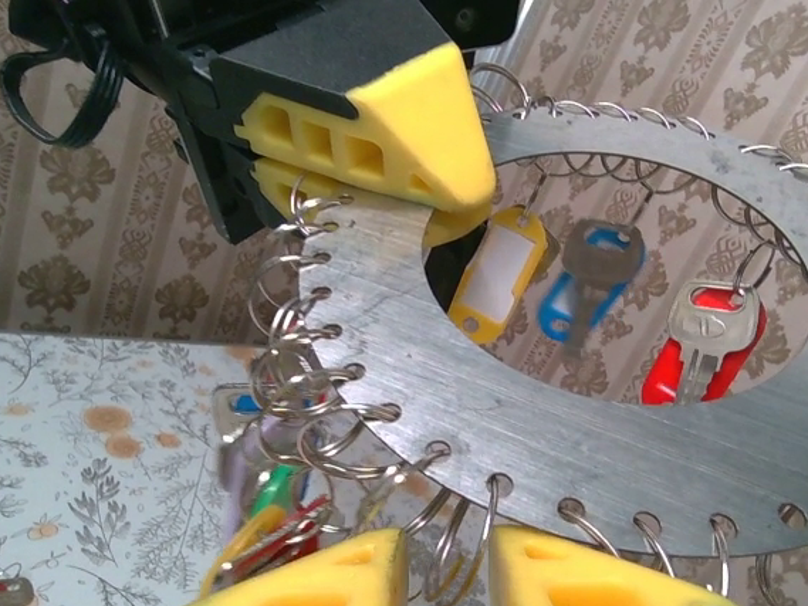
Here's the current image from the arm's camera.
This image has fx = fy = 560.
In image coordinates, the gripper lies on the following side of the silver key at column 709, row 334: left.
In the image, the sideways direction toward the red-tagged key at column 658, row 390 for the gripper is right.
